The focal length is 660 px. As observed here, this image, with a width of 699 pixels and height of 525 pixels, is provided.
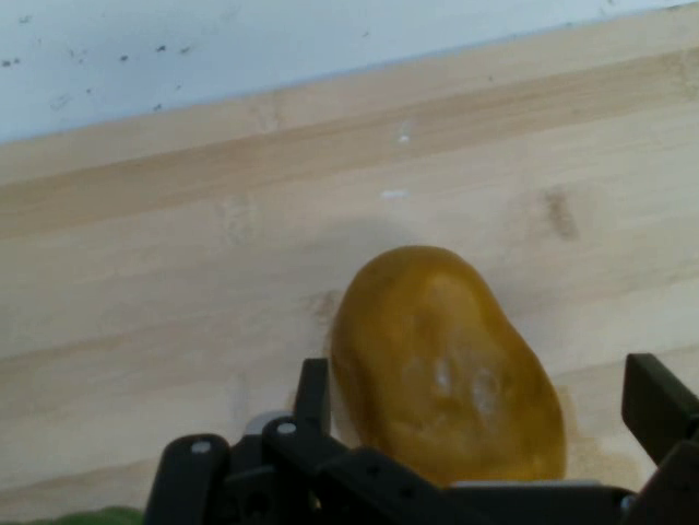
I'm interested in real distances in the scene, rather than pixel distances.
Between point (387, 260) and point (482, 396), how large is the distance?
5.2cm

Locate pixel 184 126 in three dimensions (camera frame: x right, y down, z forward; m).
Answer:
(-0.071, -0.058, 0.284)

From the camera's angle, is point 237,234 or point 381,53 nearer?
point 237,234

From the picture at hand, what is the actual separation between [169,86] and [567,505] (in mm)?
266

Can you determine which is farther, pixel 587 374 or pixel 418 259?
pixel 587 374

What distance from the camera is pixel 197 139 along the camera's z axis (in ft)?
0.926

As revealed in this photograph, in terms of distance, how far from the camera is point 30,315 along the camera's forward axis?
0.262 meters

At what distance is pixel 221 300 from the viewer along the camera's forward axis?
261 millimetres

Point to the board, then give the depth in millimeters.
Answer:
(165,275), 265 millimeters

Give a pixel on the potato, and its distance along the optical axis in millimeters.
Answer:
(442, 365), 195 millimeters

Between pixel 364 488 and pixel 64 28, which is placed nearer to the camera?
pixel 364 488

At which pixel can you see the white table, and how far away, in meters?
(220, 44), 0.317 meters

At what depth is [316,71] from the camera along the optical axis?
0.311 meters

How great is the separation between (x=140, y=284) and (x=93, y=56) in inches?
4.95

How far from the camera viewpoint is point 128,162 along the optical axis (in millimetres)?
280

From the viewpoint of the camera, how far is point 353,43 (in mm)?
315

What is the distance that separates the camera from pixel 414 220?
0.268 m

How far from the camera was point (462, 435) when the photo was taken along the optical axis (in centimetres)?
19.1

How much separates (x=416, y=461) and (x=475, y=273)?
0.062 meters

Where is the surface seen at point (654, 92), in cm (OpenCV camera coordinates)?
(12.8, -7.1, 27.9)
